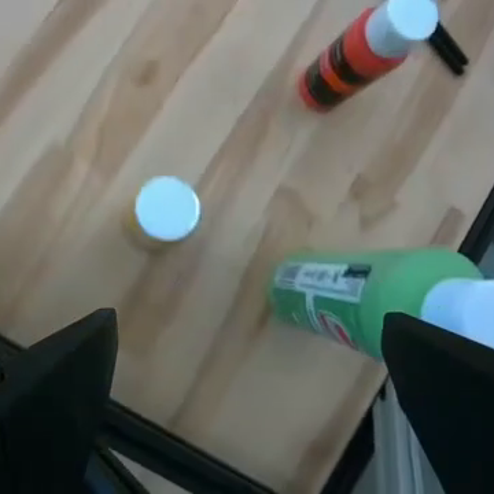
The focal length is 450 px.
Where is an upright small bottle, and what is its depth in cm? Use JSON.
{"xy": [168, 210], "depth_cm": 18.4}
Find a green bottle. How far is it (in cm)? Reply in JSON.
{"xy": [372, 294], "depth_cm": 18.1}
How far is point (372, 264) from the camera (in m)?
0.193
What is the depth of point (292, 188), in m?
0.299
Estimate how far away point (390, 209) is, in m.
0.315
